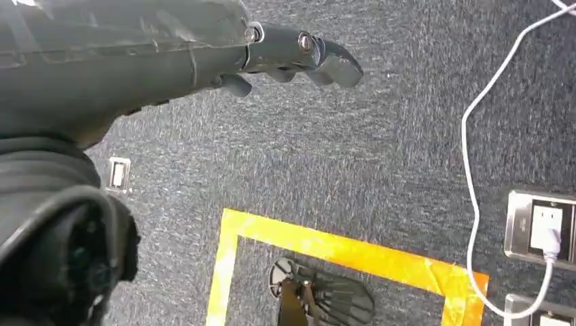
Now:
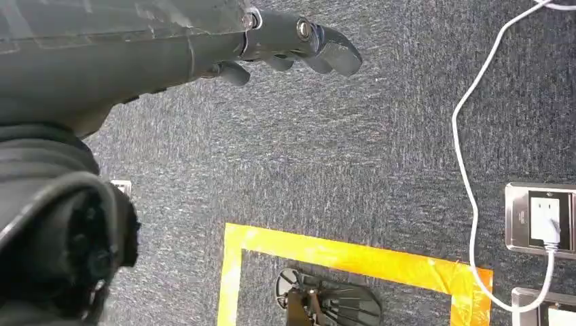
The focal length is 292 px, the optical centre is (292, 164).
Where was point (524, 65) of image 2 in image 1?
[541, 72]
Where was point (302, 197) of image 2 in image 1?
[303, 189]
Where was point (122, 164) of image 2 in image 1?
[122, 141]
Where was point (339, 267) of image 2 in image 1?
[335, 260]
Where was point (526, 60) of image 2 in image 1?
[543, 67]
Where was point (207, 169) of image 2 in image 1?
[208, 153]
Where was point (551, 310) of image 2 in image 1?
[543, 318]
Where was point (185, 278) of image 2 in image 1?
[179, 260]
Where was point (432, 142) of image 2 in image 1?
[439, 143]
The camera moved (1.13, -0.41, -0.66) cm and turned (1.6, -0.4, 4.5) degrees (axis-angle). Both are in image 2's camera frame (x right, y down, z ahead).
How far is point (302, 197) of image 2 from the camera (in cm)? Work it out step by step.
Match in image 1: (303, 189)
Lens distortion: small
With the camera's turn undone = (303, 189) rotated by (-1.6, 0.4, -4.5) degrees = (307, 196)
Shift in x = 307 - 302 = 5 px, too small to triangulate
Depth by eye ≈ 66.9 cm
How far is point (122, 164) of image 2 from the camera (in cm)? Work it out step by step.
Match in image 1: (122, 141)
Lens distortion: small
With the camera's turn undone = (122, 141) rotated by (-1.6, 0.4, -4.5) degrees = (124, 163)
Shift in x = 124 - 122 = 2 px, too small to triangulate
Depth by eye ≈ 100.0 cm
